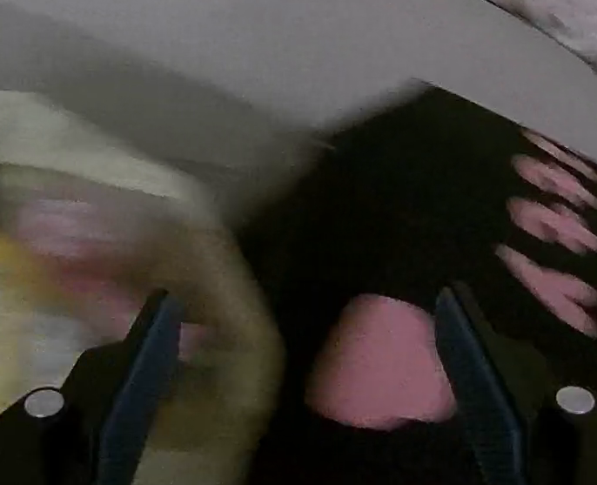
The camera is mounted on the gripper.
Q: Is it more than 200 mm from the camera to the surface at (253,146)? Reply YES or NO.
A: YES
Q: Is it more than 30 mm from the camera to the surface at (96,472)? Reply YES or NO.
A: YES
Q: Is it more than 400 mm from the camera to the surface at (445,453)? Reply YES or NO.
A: NO
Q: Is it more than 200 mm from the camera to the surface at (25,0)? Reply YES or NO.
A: YES
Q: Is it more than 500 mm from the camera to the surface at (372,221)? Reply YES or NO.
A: NO
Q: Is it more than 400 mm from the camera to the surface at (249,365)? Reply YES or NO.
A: NO
